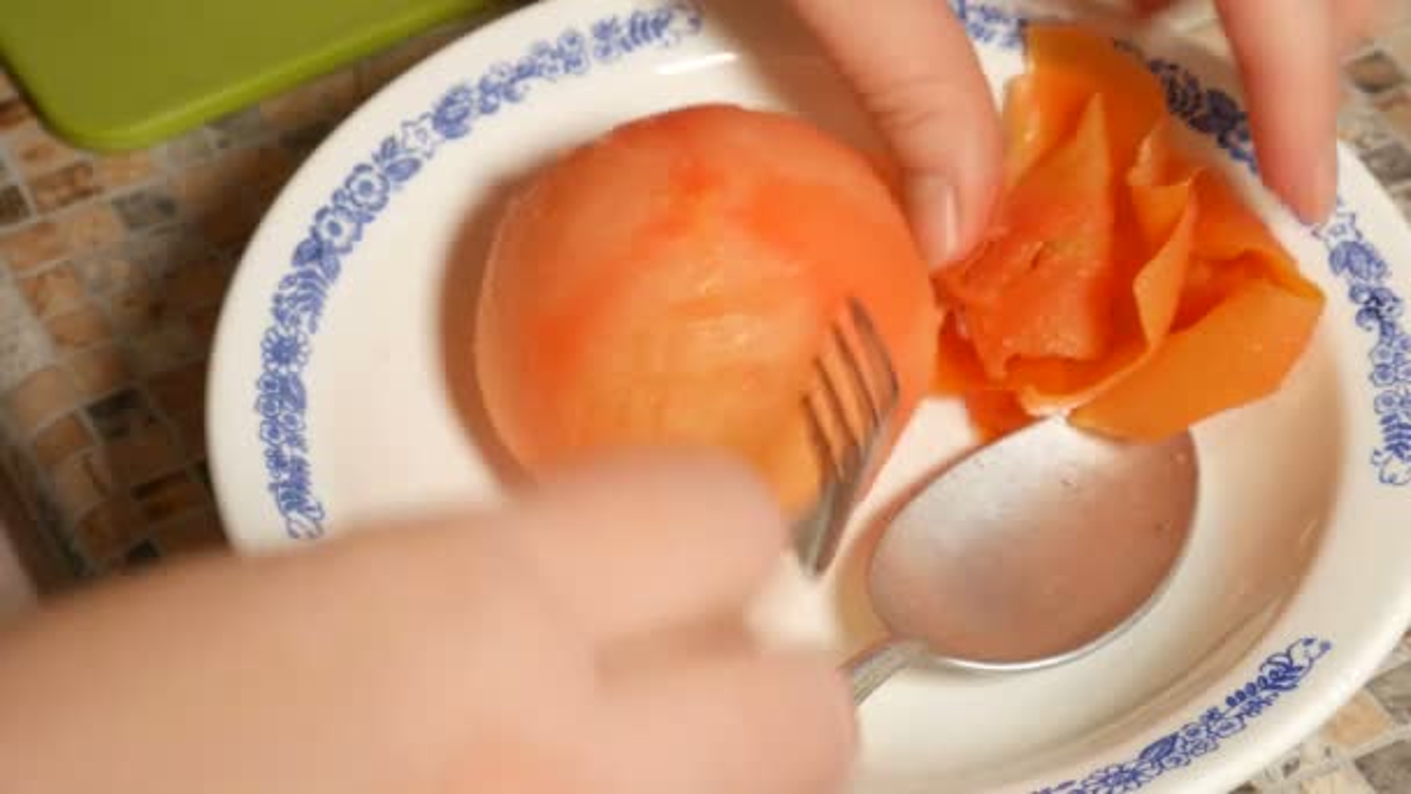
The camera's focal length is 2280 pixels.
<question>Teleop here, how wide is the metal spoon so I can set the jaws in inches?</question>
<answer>1.6 inches</answer>
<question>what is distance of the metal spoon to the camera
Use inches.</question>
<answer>16.7 inches</answer>
